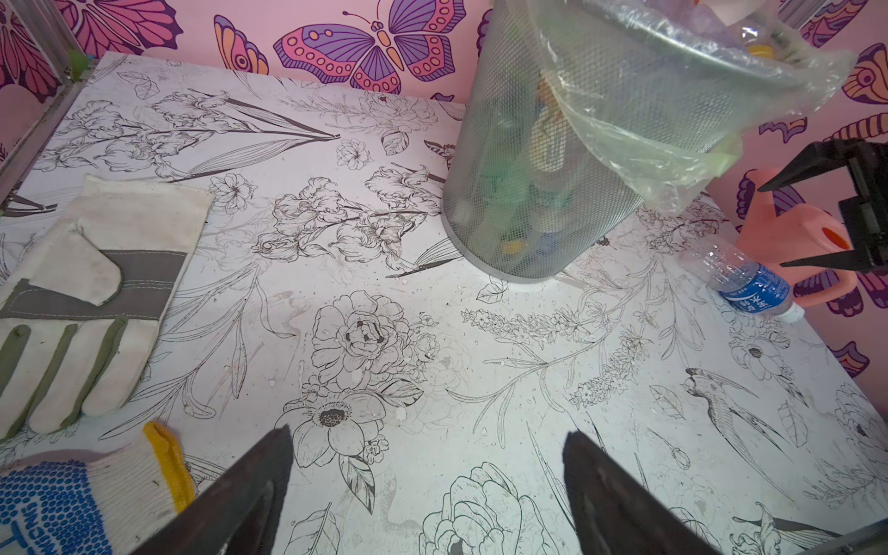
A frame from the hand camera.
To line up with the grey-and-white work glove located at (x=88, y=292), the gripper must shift left.
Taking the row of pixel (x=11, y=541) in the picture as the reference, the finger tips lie above it.
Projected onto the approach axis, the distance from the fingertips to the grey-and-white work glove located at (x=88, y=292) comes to 0.190 m.
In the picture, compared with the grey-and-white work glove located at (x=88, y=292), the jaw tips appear lower.
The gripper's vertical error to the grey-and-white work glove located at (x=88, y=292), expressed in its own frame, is 0.059 m down.
